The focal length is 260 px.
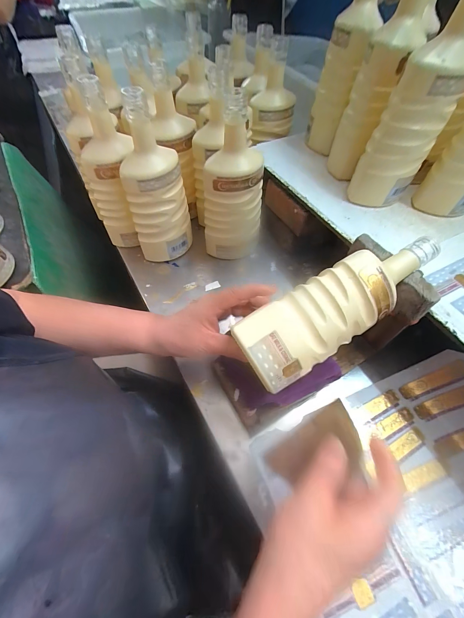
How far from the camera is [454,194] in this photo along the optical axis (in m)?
0.38

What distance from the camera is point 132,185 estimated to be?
0.38 metres

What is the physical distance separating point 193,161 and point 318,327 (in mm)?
369

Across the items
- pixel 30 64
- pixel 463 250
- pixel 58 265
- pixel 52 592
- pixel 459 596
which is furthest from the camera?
pixel 30 64

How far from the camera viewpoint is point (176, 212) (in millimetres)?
439

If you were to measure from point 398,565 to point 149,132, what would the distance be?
0.60 meters

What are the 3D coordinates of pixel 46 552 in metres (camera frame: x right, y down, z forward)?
(-0.104, 0.137, 0.149)

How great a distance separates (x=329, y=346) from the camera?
28.0cm

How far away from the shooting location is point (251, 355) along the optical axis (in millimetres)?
263

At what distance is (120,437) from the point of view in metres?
0.23

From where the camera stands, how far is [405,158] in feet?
1.17

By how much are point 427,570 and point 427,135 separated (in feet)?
1.66

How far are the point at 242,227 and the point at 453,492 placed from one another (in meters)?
0.46

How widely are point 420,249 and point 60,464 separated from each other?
1.338 ft

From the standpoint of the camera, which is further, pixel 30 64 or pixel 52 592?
pixel 30 64

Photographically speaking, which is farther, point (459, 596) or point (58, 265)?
point (58, 265)

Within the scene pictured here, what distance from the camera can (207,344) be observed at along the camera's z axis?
302 mm

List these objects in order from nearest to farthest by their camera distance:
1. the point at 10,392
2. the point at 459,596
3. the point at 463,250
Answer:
the point at 10,392
the point at 459,596
the point at 463,250

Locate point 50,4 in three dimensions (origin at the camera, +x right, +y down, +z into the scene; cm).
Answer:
(-59.6, -100.1, 87.1)

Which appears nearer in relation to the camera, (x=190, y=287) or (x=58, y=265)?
(x=190, y=287)

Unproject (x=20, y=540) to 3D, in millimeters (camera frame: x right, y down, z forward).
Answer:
(-116, 127, 145)

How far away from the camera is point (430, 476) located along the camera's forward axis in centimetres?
32.9

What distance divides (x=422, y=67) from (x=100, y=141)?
1.339ft
